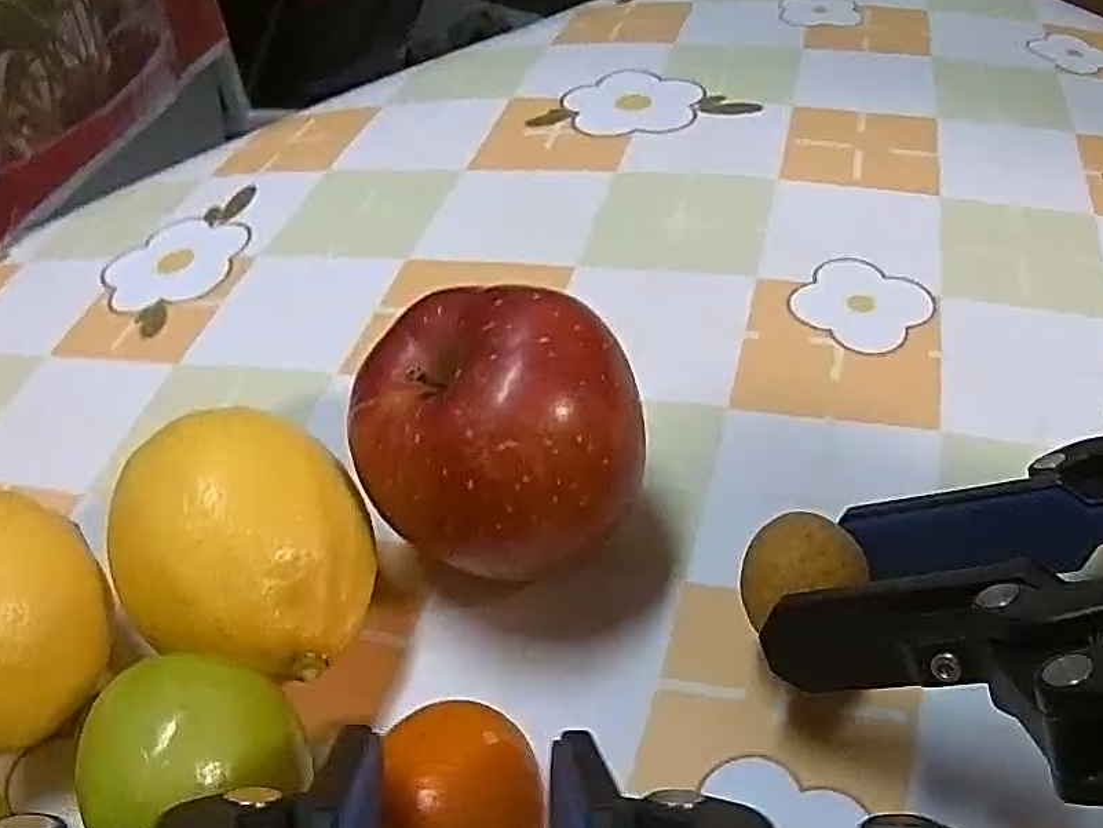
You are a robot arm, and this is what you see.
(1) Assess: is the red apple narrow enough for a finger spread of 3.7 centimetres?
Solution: no
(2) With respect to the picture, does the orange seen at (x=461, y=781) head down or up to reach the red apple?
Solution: up
